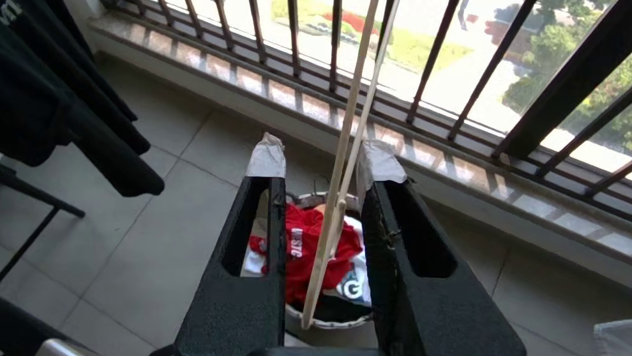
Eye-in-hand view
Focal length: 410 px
Q1. Is the spot at pixel column 132, row 213 less than 3.7 m away from where the picture was taken? (yes/no)
A1. Yes.

Q2. Estimate the distance between the camera and the spot at pixel column 263, row 80.
A2. 1.36 m.

Q3. What's the camera's distance to the spot at pixel column 38, row 287?
A3. 1.38 m.

Q4. Depth reading at the spot at pixel column 582, row 337?
A4. 1.30 m.

Q5. The spot at pixel column 263, row 80 and the spot at pixel column 189, row 43: distance?
A5. 0.31 m.

Q6. Find the distance between the spot at pixel column 516, row 25 and the camera.
A6. 0.82 m.

Q7. What's the distance from my viewpoint to the spot at pixel column 189, row 43?
A7. 1.41 m.

Q8. How far does the camera sit from the spot at pixel column 123, row 126?
A8. 0.88 m.

